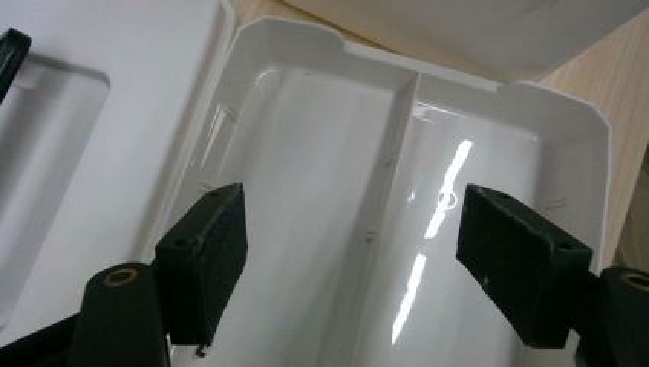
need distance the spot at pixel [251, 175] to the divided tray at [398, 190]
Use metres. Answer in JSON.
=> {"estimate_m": 0.073}
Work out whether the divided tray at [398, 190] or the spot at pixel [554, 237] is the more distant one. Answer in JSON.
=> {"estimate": "divided tray at [398, 190]"}
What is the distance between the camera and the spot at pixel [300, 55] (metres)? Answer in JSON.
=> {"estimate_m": 0.166}
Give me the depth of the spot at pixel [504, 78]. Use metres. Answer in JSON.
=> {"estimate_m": 0.154}
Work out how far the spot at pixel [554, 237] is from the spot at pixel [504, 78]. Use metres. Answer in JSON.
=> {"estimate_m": 0.110}
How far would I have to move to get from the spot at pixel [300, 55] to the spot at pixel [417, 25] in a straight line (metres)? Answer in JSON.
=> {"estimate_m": 0.057}
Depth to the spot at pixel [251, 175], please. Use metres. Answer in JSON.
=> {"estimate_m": 0.164}
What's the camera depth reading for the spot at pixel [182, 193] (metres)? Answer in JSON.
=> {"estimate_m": 0.141}
